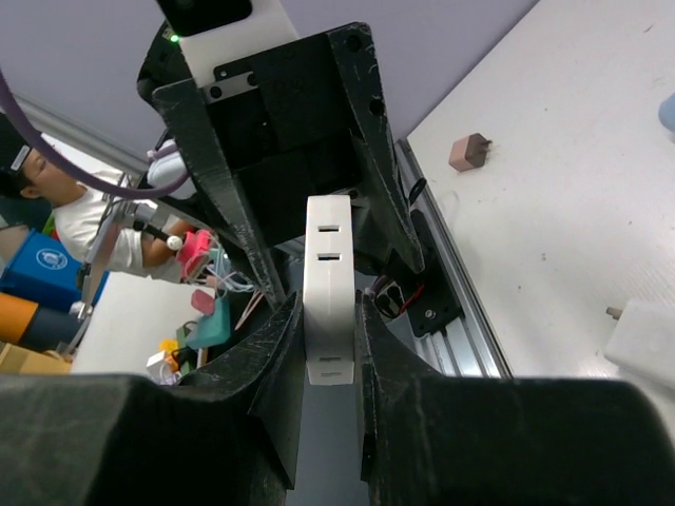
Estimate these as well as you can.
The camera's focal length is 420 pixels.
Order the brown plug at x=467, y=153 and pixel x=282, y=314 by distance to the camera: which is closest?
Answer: pixel x=282, y=314
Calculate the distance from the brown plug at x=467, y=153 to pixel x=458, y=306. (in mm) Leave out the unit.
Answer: 215
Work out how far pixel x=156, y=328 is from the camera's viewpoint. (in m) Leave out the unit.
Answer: 1.84
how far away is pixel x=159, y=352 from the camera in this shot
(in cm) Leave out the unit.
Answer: 134
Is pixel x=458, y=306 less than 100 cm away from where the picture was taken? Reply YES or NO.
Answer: YES
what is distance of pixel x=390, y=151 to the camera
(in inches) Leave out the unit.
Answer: 8
